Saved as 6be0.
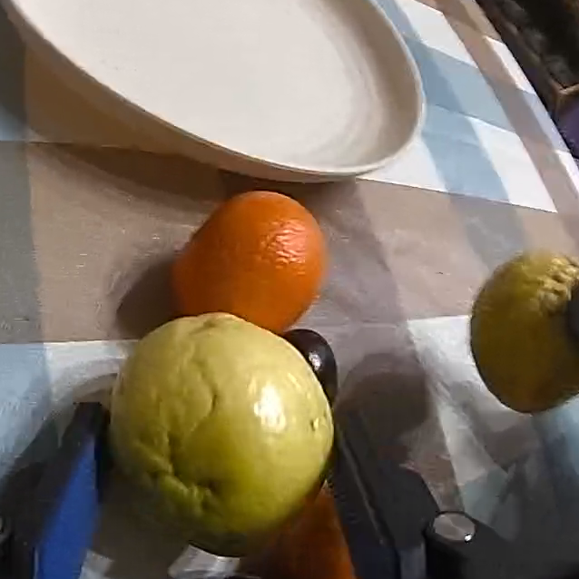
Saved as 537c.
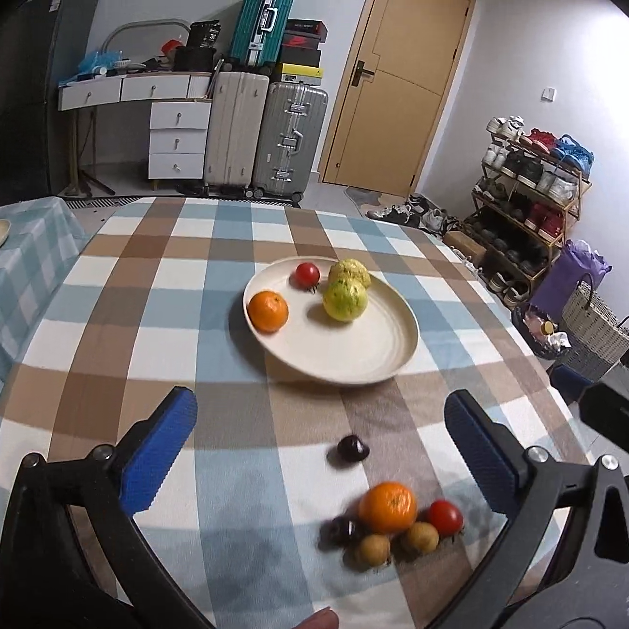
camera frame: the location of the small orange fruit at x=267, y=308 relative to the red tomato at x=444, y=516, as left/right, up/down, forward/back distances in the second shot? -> left by 5.7 inches, up by 6.1 inches and forward by 4.7 inches
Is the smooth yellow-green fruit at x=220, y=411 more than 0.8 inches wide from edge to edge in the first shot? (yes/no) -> yes
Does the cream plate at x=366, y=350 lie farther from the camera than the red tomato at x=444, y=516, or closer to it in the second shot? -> farther
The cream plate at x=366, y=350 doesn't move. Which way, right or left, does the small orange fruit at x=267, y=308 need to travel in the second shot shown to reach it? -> right
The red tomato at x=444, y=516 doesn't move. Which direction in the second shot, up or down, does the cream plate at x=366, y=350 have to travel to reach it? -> down
